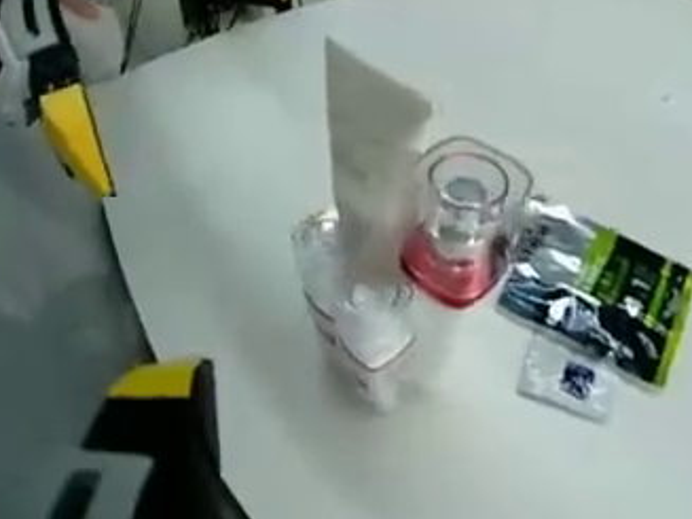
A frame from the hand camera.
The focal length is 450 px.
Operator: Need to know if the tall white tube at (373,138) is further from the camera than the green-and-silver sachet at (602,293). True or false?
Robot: False.
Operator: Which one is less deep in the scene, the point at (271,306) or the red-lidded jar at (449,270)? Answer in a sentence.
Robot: Depth-wise, of the point at (271,306) and the red-lidded jar at (449,270), the nearer is the red-lidded jar at (449,270).
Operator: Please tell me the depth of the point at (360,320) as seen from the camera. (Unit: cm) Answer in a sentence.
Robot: The point at (360,320) lies at roughly 17.6 cm from the camera.
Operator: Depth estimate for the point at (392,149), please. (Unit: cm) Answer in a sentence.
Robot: Measured from the camera, the point at (392,149) is 15.4 cm away.
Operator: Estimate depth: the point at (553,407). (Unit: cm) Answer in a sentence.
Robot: From where the picture was taken, the point at (553,407) is about 24.6 cm away.
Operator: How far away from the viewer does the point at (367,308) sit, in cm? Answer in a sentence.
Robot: The point at (367,308) has a depth from the camera of 17.0 cm.
